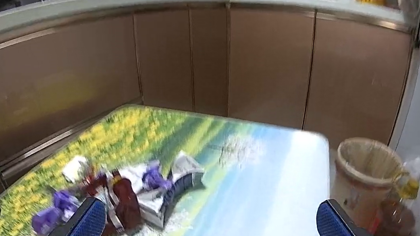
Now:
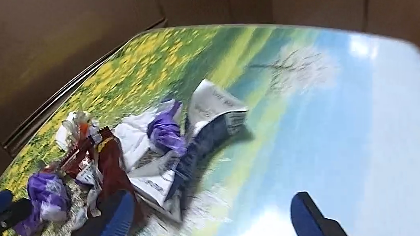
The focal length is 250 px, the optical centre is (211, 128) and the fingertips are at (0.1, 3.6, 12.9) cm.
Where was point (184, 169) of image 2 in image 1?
[168, 198]
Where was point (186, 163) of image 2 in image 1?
[169, 195]
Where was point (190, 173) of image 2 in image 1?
[170, 201]
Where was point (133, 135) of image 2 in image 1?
[132, 178]
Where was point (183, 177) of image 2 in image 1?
[167, 202]
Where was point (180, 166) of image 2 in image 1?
[166, 196]
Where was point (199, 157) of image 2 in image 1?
[175, 194]
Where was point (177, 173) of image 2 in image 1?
[164, 199]
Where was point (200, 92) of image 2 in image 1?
[179, 157]
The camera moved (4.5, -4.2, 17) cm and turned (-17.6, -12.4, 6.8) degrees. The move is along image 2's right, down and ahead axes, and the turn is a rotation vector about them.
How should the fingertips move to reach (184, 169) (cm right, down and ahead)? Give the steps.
Match in image 1: (168, 198)
Lens distortion: too large to triangulate
Depth ≈ 21.2 cm
Right of the camera = (x - centre x) * depth / focal length = (184 - 211) * 21.2 / 250 = -2.3 cm
Down from the camera = (y - centre y) * depth / focal length = (169 - 128) * 21.2 / 250 = 3.5 cm
From the fingertips = (right, down, depth) - fingertips = (-2.3, 3.5, 21.2) - (0.1, 3.6, 12.9) = (-2.4, -0.1, 8.3) cm
Would closing now pinch that exact spot? no
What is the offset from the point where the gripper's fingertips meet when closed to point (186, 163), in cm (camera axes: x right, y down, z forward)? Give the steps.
Match in image 1: (169, 195)
Lens distortion: too large to triangulate
Depth ≈ 21.3 cm
Right of the camera = (x - centre x) * depth / focal length = (186 - 211) * 21.3 / 250 = -2.1 cm
Down from the camera = (y - centre y) * depth / focal length = (163 - 128) * 21.3 / 250 = 3.0 cm
From the fingertips = (right, down, depth) - fingertips = (-2.1, 3.0, 21.3) - (0.1, 3.6, 12.9) = (-2.2, -0.6, 8.4) cm
Would closing now pinch that exact spot? no
